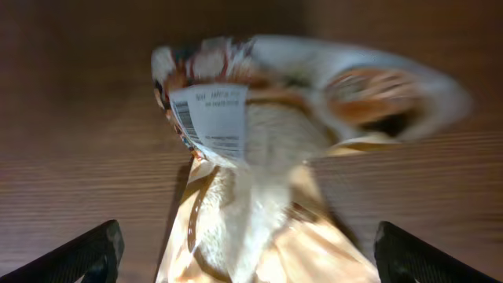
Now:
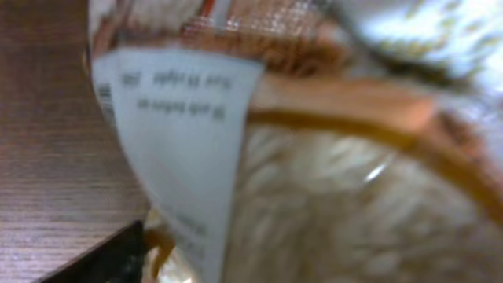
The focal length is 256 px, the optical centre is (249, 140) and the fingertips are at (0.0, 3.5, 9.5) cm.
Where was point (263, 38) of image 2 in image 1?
[246, 77]
